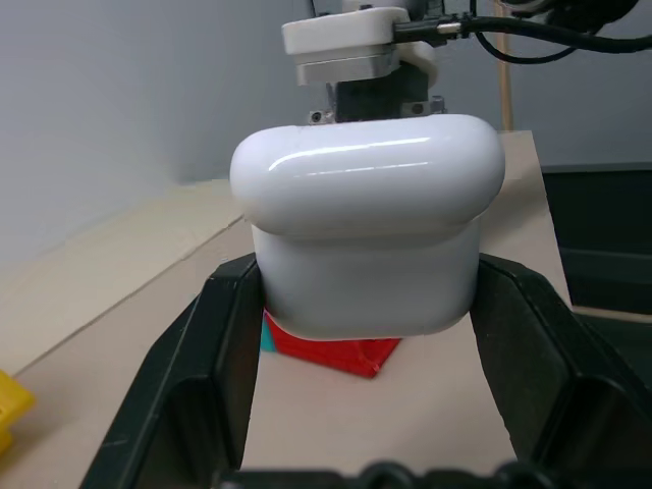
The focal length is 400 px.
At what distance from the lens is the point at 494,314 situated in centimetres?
8.2

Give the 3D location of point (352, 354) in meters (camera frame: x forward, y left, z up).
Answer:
(0.216, -0.014, -0.058)

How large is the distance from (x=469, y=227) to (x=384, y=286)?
0.81 inches

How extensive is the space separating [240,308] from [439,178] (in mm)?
42

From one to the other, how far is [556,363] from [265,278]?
0.186ft

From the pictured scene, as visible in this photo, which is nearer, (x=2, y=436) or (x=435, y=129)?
(x=435, y=129)

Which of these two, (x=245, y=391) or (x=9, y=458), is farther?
(x=9, y=458)

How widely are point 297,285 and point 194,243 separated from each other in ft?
1.547

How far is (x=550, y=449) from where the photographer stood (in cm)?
6.3

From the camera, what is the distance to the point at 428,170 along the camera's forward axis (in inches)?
2.69

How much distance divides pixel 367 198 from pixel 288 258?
0.070ft

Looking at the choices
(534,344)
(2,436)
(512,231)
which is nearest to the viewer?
(534,344)

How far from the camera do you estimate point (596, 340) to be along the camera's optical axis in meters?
0.062

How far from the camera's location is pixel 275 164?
0.231 ft

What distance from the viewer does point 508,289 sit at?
3.01 inches

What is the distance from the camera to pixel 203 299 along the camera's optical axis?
0.241ft

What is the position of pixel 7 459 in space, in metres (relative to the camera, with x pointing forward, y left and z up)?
(0.227, 0.183, -0.122)

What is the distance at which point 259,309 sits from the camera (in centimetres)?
9.1

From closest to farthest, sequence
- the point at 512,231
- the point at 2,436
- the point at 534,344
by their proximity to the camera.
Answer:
1. the point at 534,344
2. the point at 2,436
3. the point at 512,231

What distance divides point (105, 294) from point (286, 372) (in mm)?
293

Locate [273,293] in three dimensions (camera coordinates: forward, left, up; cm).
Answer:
(8.8, 1.2, -1.0)

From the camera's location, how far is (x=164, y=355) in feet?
0.207
